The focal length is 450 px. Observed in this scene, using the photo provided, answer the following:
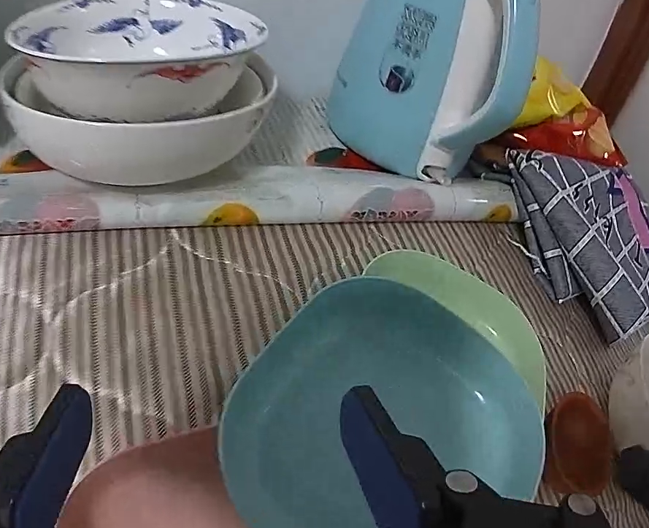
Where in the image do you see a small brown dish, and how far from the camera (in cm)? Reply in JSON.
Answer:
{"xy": [582, 434], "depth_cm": 26.4}

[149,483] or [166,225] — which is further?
[166,225]

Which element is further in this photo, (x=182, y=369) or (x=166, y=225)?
(x=166, y=225)

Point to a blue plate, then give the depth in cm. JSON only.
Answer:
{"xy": [303, 421], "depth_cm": 18.4}

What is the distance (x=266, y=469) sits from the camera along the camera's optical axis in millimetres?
163

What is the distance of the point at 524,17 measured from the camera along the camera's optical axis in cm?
25.8

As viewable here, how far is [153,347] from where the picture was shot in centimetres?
22.5

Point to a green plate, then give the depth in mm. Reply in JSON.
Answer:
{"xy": [479, 303], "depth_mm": 301}

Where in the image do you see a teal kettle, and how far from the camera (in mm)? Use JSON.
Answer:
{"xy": [428, 62], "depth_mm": 324}

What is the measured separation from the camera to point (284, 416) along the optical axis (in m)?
0.18

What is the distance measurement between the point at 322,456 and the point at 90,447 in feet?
0.36

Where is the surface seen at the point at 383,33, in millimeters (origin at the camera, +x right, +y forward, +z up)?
(57, 332, 186)

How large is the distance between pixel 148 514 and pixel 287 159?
11.35 inches

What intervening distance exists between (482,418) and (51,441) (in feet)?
0.64

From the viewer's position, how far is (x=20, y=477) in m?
0.06

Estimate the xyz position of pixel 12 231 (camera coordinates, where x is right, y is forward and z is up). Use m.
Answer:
(-0.190, 0.228, 0.022)

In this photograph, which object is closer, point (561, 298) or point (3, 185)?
point (3, 185)

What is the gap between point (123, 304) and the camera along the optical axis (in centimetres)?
23.4

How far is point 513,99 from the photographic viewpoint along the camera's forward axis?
11.17 inches

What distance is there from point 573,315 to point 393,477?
1.193 ft

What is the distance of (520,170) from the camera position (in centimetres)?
37.7
